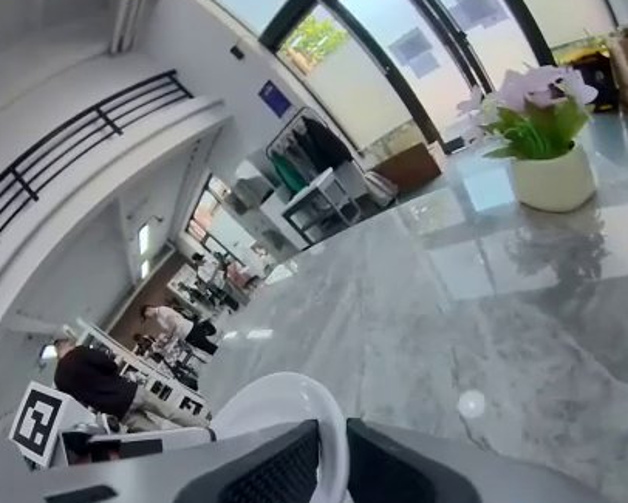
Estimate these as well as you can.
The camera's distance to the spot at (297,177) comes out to 3.21 metres.
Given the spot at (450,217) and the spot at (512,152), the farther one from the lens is the spot at (450,217).
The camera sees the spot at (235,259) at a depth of 6.00 metres.
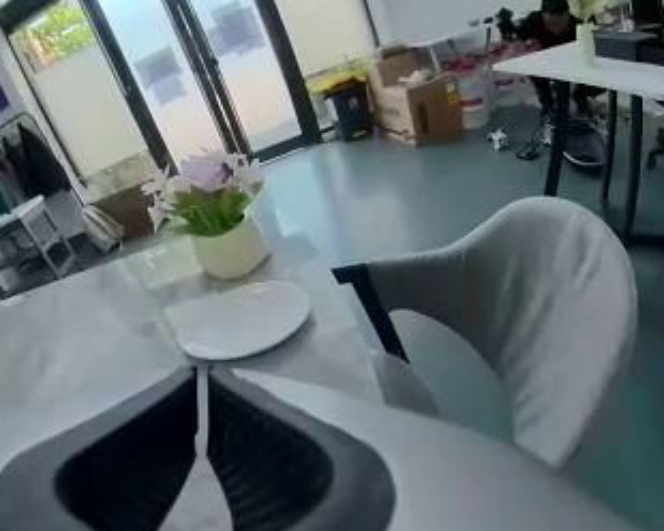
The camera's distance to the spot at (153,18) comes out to 2.13 metres.
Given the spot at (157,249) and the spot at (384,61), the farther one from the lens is the spot at (384,61).
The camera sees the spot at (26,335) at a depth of 0.46 metres.
